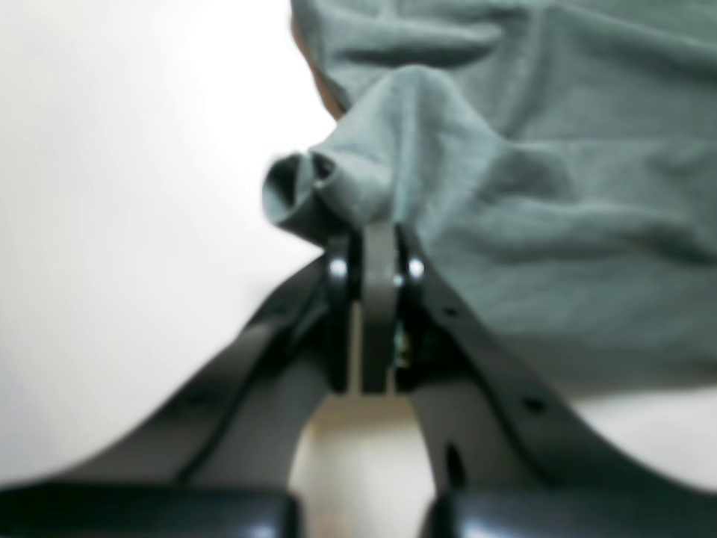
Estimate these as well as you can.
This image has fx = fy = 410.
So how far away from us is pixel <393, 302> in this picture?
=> 0.097 metres
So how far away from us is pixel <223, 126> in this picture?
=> 0.231 metres
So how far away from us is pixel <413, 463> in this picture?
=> 0.207 metres
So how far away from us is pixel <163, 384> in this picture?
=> 0.218 metres
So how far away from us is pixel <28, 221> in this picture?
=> 0.231 metres
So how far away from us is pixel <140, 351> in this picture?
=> 0.221 metres
